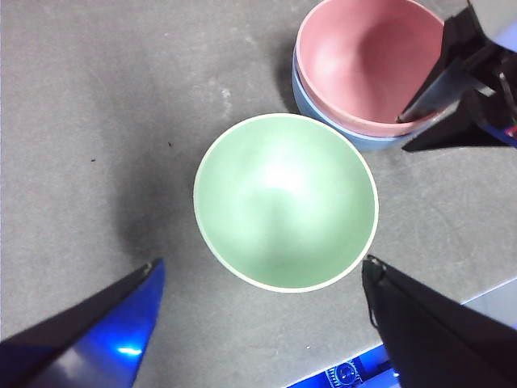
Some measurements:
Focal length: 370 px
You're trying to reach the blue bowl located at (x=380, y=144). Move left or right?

Right.

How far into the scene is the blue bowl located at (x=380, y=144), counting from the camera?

33.7 centimetres.

